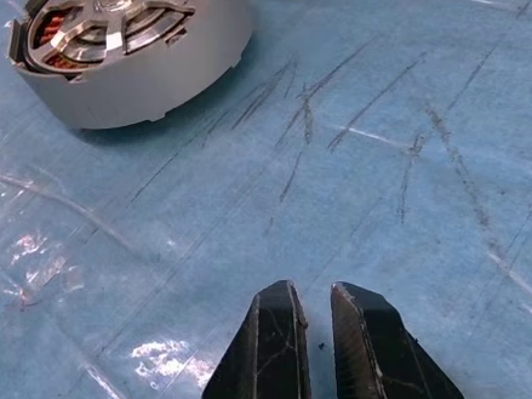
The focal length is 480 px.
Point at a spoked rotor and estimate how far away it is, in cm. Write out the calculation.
Position in the image: (121, 9)
Edges: (10, 41), (249, 41)
Span in pixels = 249 − 10 = 239 px
True span ≈ 9.3 cm
Depth = focal length × true span / span in pixels = 480 × 9.3 / 239 = 18.7 cm
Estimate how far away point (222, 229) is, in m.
0.144
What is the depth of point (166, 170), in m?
0.166
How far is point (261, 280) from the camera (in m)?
0.130
